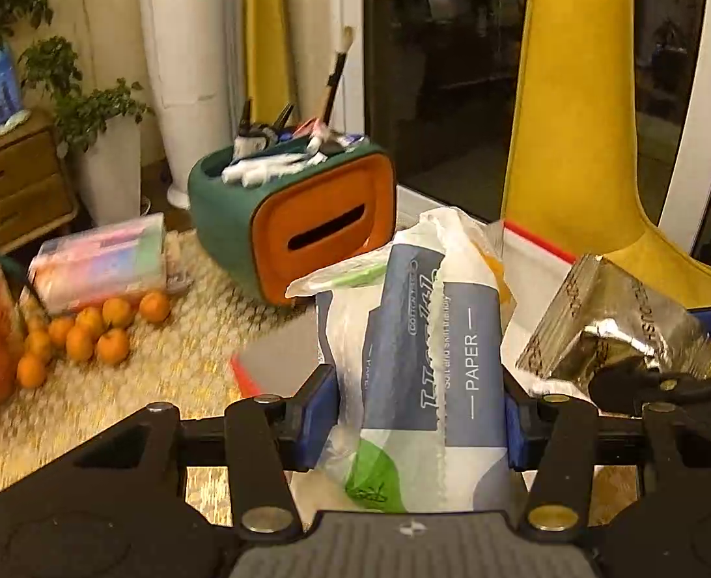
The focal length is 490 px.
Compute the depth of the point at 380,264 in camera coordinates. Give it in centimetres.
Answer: 13.6 centimetres, roughly.
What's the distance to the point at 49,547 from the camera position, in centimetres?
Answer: Maybe 5.0 centimetres.
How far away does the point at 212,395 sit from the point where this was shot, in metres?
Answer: The depth is 0.429 metres.
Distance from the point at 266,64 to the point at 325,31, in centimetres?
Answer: My estimate is 21.9 centimetres.
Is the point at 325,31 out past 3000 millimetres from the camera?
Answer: no
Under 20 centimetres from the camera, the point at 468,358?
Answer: yes
